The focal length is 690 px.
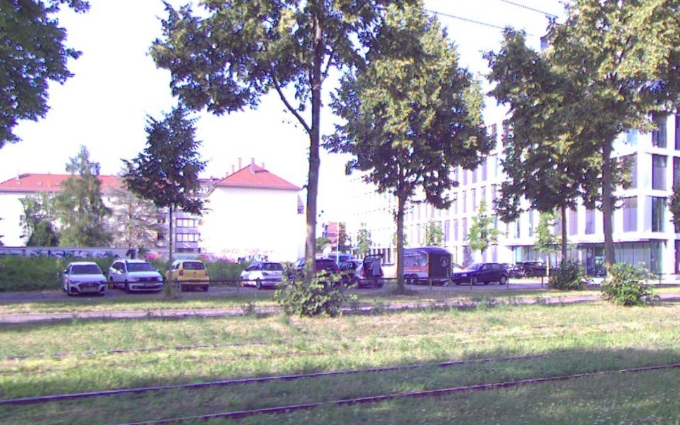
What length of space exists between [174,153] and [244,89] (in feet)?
35.3

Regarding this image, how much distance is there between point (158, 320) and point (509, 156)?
23.7 m

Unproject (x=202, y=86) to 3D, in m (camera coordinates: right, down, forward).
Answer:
(-2.68, -2.35, 13.62)

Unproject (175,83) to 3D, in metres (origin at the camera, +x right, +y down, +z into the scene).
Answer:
(-3.37, -2.53, 14.32)

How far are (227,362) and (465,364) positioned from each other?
2.93m

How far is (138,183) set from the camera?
24.5m

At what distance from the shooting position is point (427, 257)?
42608mm

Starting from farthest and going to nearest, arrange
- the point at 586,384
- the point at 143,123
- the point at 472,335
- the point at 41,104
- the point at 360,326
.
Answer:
the point at 41,104 > the point at 143,123 > the point at 360,326 > the point at 472,335 > the point at 586,384

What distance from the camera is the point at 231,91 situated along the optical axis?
46.6 feet

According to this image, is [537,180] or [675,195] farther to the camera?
[675,195]

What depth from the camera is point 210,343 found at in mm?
10172

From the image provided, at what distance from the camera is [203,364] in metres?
8.46

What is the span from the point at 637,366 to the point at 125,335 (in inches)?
304

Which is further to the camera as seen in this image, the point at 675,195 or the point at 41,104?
the point at 675,195

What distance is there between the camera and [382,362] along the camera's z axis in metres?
8.80

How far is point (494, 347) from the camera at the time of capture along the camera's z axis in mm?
9927

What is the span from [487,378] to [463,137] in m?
21.2

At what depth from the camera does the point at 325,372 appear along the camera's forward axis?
7.81 metres

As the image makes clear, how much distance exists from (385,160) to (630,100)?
33.5 ft

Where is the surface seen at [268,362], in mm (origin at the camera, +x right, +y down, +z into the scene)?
(-883, 1794, 8531)

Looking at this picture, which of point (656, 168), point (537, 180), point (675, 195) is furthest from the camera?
point (656, 168)

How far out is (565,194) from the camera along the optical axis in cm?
3434

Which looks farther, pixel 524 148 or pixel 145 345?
pixel 524 148
